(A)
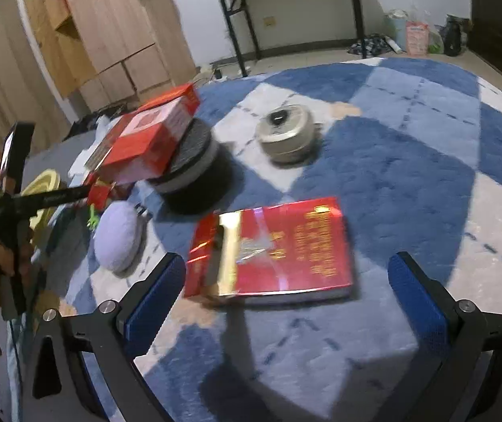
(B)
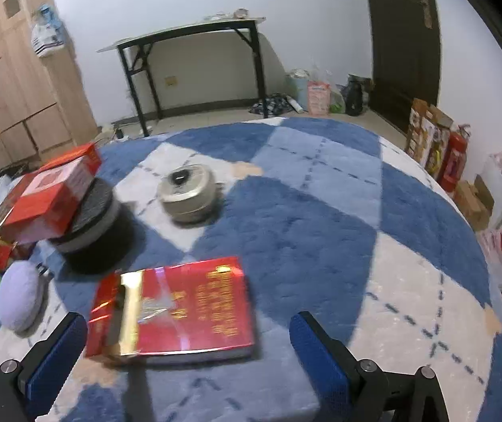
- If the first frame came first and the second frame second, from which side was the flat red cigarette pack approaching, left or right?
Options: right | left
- right
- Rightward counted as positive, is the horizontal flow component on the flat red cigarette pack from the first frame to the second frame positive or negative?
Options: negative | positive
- negative
